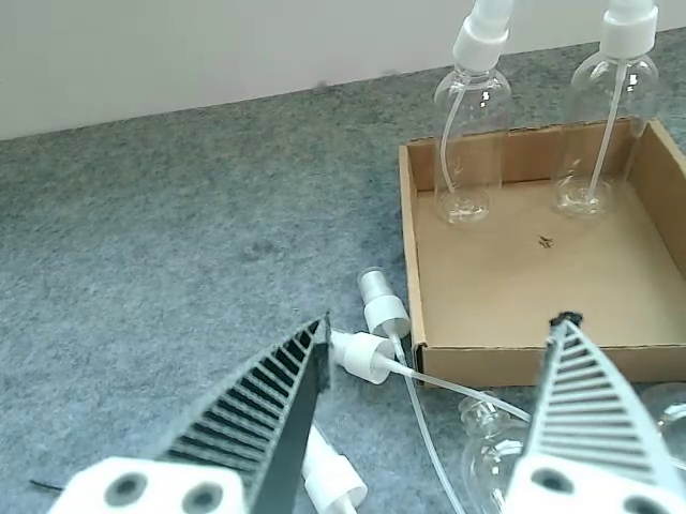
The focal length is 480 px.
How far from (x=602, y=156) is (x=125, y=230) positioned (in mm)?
326

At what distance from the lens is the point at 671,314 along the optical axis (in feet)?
0.82

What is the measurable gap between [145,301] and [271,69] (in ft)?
0.81

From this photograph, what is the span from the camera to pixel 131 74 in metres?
0.45

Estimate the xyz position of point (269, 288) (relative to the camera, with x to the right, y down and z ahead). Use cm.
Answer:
(-4.6, 2.1, 30.6)

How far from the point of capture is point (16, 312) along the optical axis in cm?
32.8

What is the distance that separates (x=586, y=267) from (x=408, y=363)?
0.384 ft

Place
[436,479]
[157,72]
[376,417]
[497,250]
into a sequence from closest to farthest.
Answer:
[436,479] → [376,417] → [497,250] → [157,72]

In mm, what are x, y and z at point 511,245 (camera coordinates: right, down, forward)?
(104, -6, 296)

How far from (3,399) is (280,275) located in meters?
0.18

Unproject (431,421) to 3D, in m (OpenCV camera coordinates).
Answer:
(0.043, 0.080, 0.235)

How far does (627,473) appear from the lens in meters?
0.07

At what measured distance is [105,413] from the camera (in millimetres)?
267

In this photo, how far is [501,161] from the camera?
0.29 metres

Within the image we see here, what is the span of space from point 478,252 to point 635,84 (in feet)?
0.39

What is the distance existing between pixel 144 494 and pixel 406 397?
186 millimetres

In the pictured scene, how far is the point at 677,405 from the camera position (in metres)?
0.21

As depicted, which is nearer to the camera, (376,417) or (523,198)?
(376,417)

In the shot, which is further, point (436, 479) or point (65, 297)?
point (65, 297)

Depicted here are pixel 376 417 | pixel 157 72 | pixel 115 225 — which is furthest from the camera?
pixel 157 72

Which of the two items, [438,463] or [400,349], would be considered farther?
[400,349]

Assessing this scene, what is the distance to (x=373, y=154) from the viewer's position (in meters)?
0.38

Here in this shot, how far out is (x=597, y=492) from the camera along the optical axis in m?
0.07
